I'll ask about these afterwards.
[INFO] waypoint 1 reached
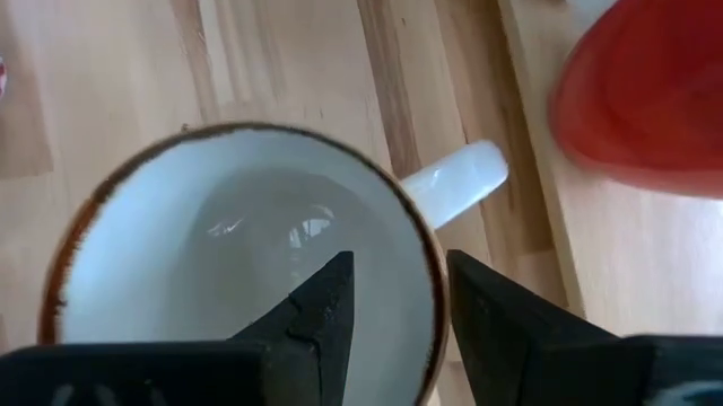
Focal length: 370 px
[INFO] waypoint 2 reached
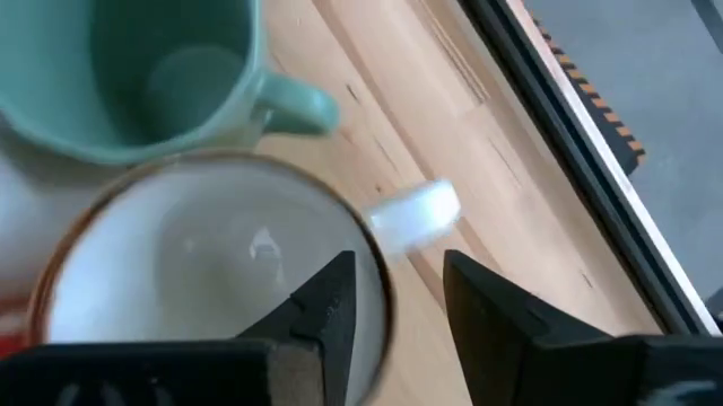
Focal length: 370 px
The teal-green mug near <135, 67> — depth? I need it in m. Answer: 0.174 metres
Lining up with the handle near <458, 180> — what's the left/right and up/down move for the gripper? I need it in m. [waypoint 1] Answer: right by 0.014 metres, up by 0.026 metres
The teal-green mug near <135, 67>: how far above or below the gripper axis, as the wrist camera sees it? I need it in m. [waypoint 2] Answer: up by 0.056 metres
